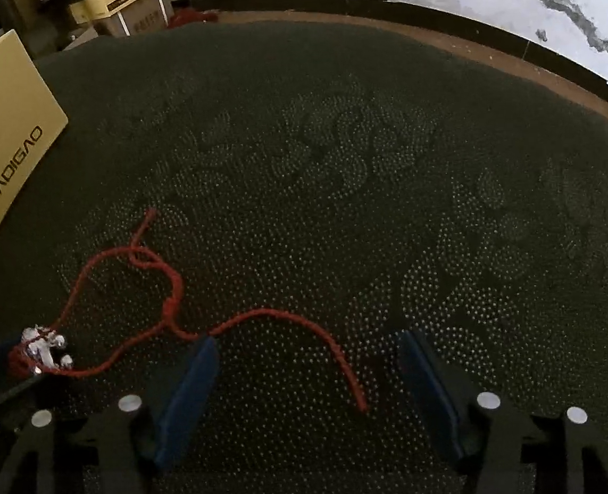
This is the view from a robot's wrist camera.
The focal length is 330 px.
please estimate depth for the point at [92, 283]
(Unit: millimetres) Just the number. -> 145
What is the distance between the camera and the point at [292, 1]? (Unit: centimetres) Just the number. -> 116.9
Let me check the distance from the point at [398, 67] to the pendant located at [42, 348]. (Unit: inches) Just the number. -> 11.3
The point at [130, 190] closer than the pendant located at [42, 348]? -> no
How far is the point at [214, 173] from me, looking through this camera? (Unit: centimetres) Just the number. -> 17.1
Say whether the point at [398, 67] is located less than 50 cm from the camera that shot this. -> yes
